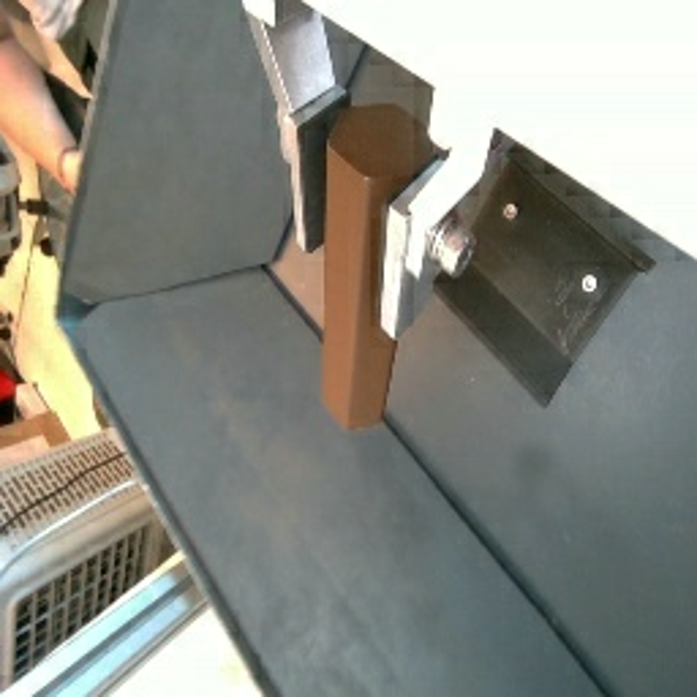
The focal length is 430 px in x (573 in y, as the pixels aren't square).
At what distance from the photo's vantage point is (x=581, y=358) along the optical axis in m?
0.350

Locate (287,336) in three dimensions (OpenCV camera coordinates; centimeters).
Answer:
(-6.0, -1.0, 47.6)

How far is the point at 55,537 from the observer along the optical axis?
1090 mm

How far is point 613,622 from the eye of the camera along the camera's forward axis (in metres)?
0.357

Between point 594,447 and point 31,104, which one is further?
point 31,104

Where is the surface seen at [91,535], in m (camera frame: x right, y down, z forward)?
(-0.674, 0.378, 1.137)

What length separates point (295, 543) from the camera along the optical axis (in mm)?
402

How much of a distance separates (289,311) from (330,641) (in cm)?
25.7

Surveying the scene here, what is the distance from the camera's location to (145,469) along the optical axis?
0.432 m

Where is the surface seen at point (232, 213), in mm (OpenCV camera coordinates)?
(-119, -112, 469)

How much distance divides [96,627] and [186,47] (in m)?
0.409

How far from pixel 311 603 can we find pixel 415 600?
9.4 centimetres

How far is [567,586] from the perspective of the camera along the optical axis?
37.4 centimetres

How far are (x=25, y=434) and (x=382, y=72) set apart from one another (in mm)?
2652

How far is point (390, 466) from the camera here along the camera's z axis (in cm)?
42.4

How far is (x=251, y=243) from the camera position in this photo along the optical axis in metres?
0.487

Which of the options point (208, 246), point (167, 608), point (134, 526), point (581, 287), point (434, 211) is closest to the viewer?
point (434, 211)

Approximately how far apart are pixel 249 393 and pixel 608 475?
33.9cm

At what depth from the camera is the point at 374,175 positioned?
4.55 inches

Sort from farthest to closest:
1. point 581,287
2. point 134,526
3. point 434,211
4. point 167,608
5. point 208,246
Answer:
point 134,526 > point 208,246 > point 167,608 > point 581,287 > point 434,211

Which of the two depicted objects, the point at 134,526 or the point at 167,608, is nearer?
the point at 167,608

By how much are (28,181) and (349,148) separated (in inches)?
108.34

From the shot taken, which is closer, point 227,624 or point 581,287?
point 581,287
